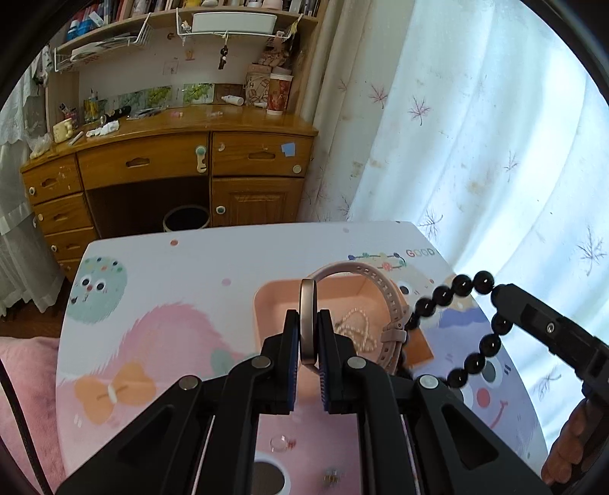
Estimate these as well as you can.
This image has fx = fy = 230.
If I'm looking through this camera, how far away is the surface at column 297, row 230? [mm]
396

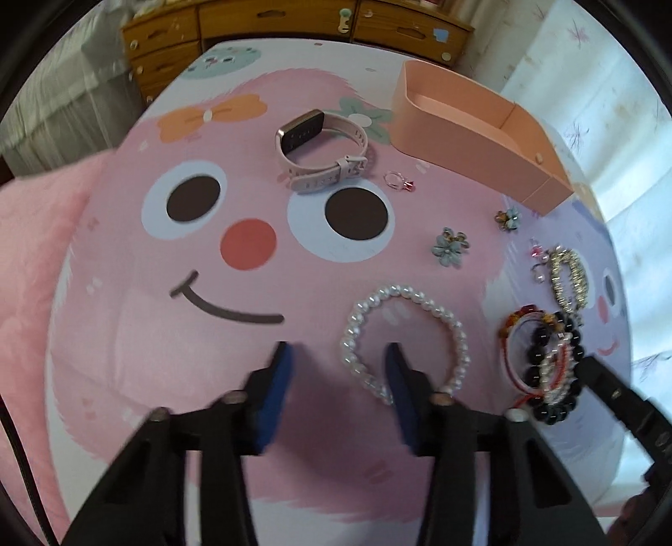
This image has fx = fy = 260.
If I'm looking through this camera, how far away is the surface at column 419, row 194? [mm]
174

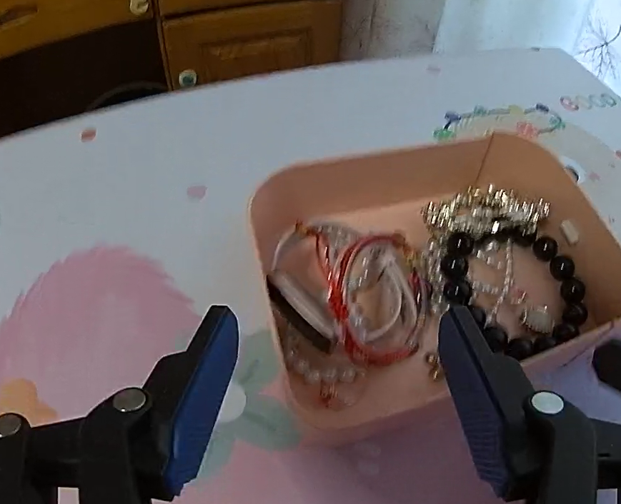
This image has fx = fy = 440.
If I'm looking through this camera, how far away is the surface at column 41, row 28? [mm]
568

